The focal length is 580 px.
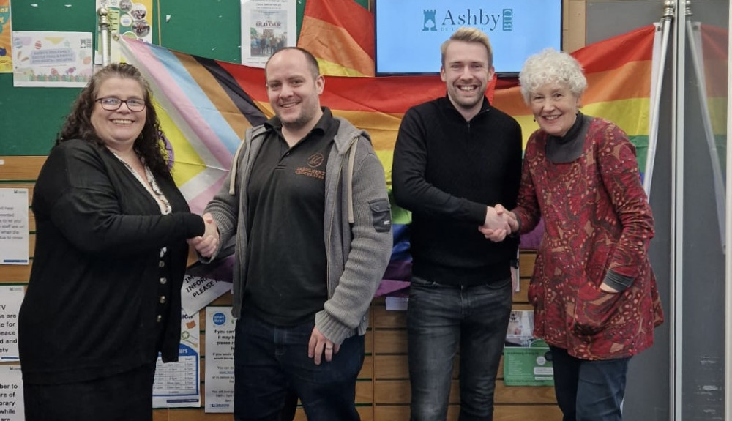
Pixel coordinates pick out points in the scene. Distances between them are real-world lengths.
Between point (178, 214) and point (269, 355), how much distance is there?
0.56m

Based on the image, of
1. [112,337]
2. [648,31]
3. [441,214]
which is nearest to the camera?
[112,337]

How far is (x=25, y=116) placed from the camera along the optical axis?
271 cm

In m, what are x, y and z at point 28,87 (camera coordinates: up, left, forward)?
(0.57, 1.56, 2.71)

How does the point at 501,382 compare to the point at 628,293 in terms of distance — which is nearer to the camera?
the point at 628,293

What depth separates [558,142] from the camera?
197cm

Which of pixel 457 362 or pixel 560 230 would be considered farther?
pixel 457 362

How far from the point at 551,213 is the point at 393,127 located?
97 centimetres

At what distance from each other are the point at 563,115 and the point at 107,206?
56.7 inches

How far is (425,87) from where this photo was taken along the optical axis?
2.71m

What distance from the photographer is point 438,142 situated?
7.01 feet

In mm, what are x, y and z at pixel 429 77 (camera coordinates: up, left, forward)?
(618, -294, 2707)

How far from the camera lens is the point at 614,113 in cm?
266

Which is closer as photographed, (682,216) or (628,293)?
(628,293)

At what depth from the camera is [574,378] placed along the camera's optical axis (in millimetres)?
2025

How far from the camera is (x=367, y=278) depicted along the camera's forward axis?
1.85 m

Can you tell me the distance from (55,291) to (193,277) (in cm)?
113

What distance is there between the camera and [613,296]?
180 centimetres

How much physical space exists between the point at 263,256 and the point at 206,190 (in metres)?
0.84

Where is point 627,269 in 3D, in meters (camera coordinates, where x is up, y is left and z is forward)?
(-0.18, -0.80, 1.77)

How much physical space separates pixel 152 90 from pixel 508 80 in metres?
1.61

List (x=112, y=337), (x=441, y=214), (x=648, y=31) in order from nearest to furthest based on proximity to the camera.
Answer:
(x=112, y=337) < (x=441, y=214) < (x=648, y=31)

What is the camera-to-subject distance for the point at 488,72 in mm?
2172
